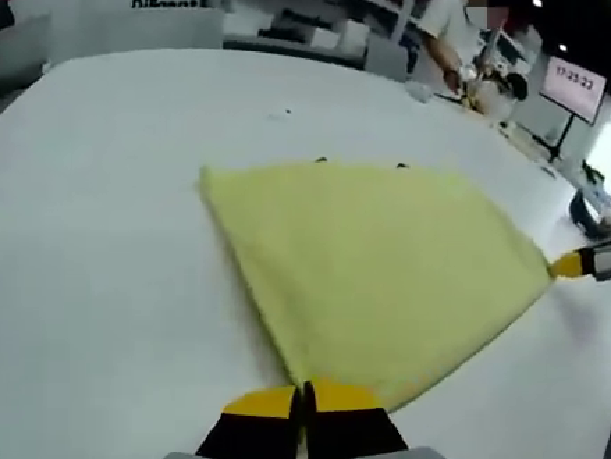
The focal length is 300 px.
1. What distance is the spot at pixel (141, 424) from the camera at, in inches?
3.7 in
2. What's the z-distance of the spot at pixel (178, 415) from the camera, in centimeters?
10.3 cm
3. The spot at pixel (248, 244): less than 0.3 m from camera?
yes
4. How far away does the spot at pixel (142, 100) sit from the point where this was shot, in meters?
0.345 m
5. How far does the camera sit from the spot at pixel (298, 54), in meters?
2.321 m
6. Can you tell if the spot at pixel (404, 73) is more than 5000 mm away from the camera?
no
